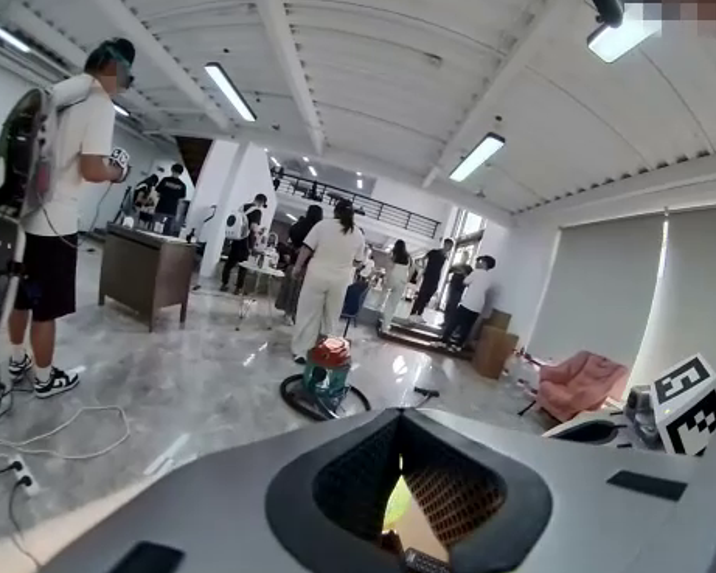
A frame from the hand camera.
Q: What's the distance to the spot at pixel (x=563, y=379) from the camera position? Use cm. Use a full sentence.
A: Looking through the camera, the spot at pixel (x=563, y=379) is about 176.9 cm away.
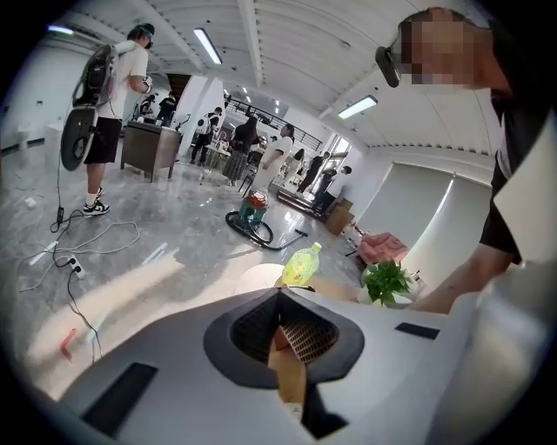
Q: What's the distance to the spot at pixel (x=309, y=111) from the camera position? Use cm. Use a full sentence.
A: Looking through the camera, the spot at pixel (x=309, y=111) is about 299.6 cm away.
